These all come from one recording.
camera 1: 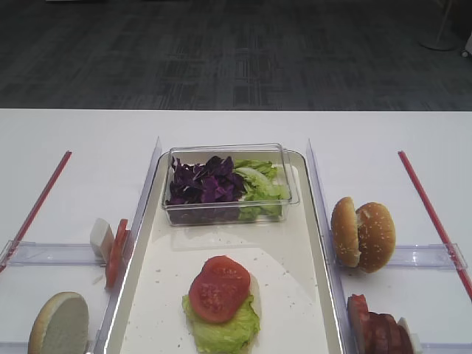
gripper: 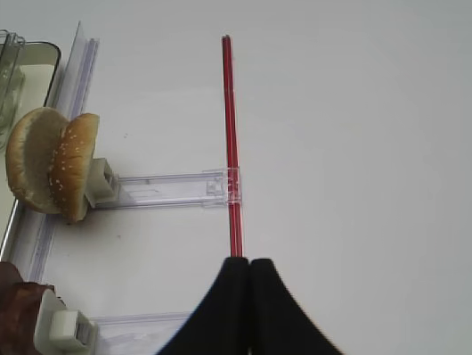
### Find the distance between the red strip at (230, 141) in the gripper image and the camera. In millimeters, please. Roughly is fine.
390 millimetres

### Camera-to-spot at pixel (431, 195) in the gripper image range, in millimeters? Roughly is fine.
351 millimetres

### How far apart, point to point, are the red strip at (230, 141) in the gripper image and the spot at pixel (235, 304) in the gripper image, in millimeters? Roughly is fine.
307 millimetres

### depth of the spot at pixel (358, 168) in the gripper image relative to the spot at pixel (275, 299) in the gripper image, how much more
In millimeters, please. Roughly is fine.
279 millimetres

